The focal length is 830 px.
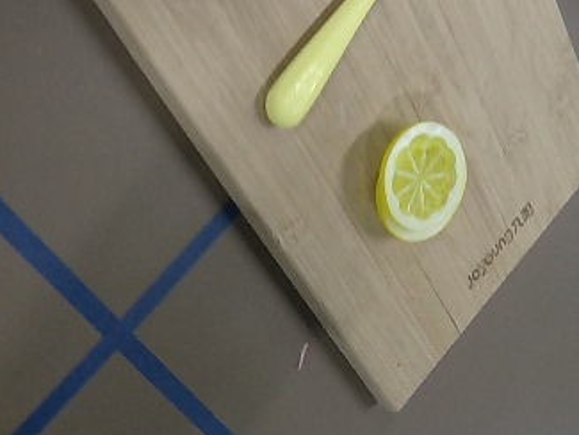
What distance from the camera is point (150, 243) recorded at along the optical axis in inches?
15.60

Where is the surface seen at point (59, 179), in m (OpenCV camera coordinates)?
(-0.099, -0.017, 0.364)

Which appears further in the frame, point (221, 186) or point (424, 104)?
point (424, 104)

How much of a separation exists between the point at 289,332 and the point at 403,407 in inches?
4.47

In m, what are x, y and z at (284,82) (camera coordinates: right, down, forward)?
(-0.003, -0.065, 0.396)

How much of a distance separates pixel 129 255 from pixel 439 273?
0.193m

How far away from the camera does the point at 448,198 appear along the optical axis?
45.7 cm

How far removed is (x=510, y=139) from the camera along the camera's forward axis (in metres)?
0.506

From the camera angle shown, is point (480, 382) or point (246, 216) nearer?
point (246, 216)

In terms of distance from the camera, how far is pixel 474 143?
1.600ft

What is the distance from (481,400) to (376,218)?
0.189 metres

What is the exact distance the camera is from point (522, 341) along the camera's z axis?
582 mm

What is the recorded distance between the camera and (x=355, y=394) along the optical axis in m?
0.497

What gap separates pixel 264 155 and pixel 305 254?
6.0 centimetres

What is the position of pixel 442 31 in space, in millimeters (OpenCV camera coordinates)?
(85, -103, 453)

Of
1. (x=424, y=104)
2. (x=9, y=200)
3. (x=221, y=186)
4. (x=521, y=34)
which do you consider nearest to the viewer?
(x=9, y=200)

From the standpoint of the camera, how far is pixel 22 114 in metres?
0.349

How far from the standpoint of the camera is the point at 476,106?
482mm

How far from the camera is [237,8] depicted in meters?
0.377

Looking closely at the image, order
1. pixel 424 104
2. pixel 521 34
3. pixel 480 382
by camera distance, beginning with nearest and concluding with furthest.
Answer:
pixel 424 104 < pixel 521 34 < pixel 480 382

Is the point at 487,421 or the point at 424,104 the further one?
the point at 487,421

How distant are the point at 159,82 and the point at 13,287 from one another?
108mm

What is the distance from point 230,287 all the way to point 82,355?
80mm
